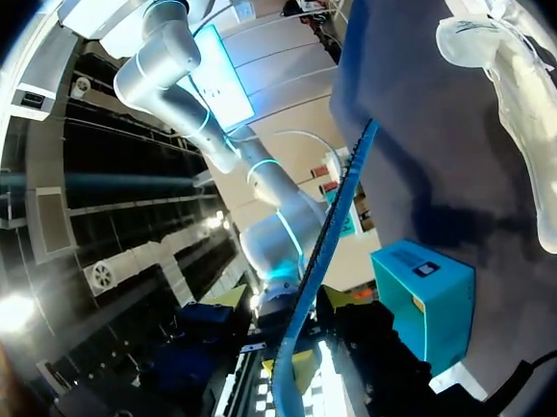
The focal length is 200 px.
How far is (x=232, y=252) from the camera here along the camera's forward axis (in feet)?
25.634

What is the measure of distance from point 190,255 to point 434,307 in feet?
21.036

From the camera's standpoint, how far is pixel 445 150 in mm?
271

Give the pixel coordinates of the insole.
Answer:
[331, 233]

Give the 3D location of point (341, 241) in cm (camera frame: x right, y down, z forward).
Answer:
(78.9, 41.4, 242.8)

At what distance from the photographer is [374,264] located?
61.9 cm

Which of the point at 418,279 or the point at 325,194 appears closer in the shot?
the point at 418,279

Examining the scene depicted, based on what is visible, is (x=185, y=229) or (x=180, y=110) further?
(x=185, y=229)

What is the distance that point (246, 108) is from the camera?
1730 millimetres

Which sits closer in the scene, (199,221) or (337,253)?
(337,253)

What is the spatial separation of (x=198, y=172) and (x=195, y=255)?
9.893 ft

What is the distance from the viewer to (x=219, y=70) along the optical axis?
1.456 metres

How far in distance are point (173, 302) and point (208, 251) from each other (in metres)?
2.349

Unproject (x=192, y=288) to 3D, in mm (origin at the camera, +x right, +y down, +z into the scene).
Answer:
(-2563, 2380, 5349)

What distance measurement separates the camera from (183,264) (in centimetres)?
534.8

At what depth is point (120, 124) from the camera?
4219 millimetres

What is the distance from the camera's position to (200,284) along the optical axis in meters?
5.699

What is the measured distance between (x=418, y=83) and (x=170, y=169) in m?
6.824
